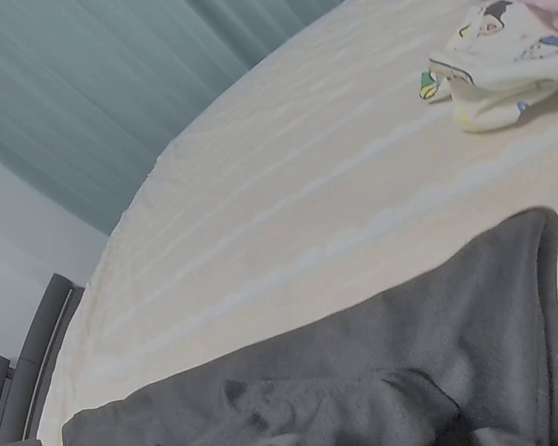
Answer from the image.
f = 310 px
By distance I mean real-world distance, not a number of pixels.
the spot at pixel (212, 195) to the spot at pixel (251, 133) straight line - 12.2 cm
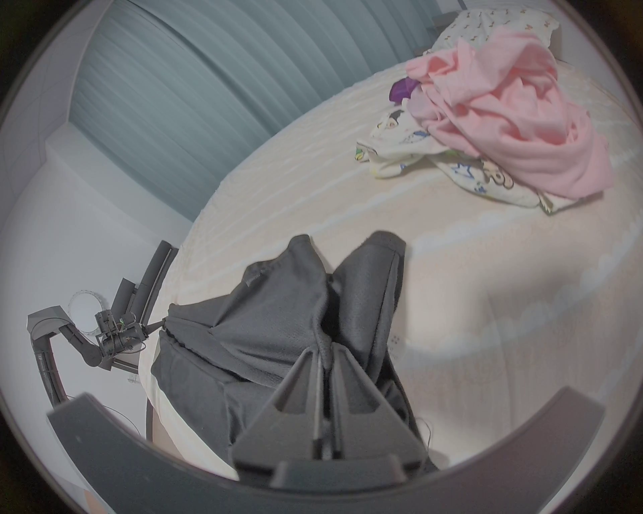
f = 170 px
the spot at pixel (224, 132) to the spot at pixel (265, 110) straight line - 43.1 cm
